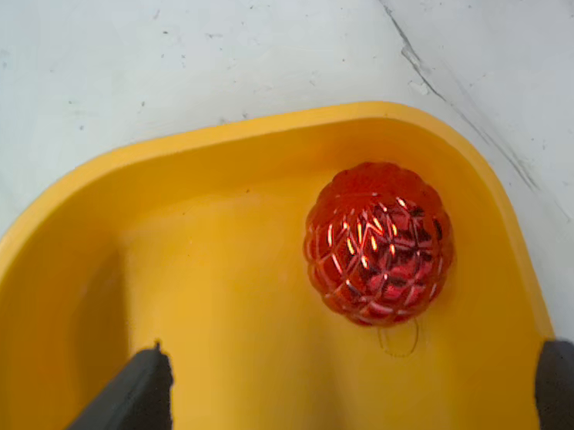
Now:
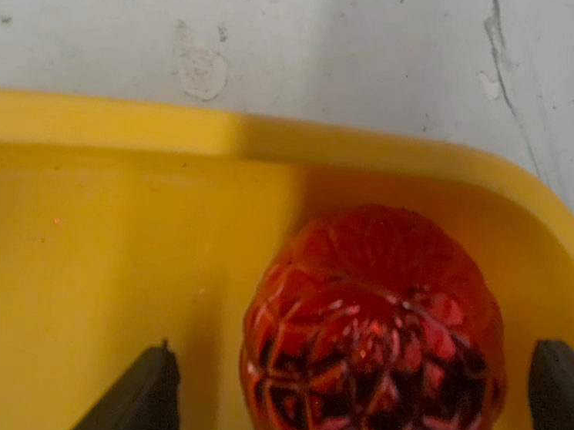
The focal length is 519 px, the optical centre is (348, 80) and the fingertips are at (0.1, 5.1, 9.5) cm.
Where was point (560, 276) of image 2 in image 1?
[455, 160]
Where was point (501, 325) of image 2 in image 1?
[436, 195]
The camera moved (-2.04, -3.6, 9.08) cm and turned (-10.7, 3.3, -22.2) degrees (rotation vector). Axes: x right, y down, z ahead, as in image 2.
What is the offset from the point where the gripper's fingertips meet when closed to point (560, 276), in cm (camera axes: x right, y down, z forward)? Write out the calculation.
Match in image 1: (455, 160)
Lens distortion: small
Without the rotation = (455, 160) rotated by (10.7, -3.3, 22.2) degrees = (405, 92)
Parallax in y = 92 − 276 = -184 px
Pixels from centre = 92 − 80 = 12 px
Depth = (focal length × move down − pixels from centre × move ahead) / parallax = (519 × (-3.6) − 12 × 9.08) / (-184) = (-1868.4 − 108.96) / (-184) = -1977.36 / (-184) = 10.7 cm
Right of the camera ≈ 4.4 cm
Down from the camera ≈ 3.8 cm
Offset = (right, down, depth) − fingertips = (4.4, 3.8, 10.7) − (0.1, 5.1, 9.5) = (4.3, -1.3, 1.2) cm
Between the fingers? no
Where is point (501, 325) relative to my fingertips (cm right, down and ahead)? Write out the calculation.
Match in image 1: (436, 195)
Lens distortion: small
Without the rotation = (436, 195) rotated by (10.7, -3.3, 22.2) degrees = (374, 116)
Parallax in y = 116 − 325 = -209 px
Pixels from centre = 116 − 80 = 36 px
Depth = (focal length × move down − pixels from centre × move ahead) / parallax = (519 × (-3.6) − 36 × 9.08) / (-209) = (-1868.4 − 326.88) / (-209) = -2195.28 / (-209) = 10.5 cm
Right of the camera ≈ 3.1 cm
Down from the camera ≈ 4.6 cm
Offset = (right, down, depth) − fingertips = (3.1, 4.6, 10.5) − (0.1, 5.1, 9.5) = (3.0, -0.5, 1.0) cm
Between the fingers? maybe
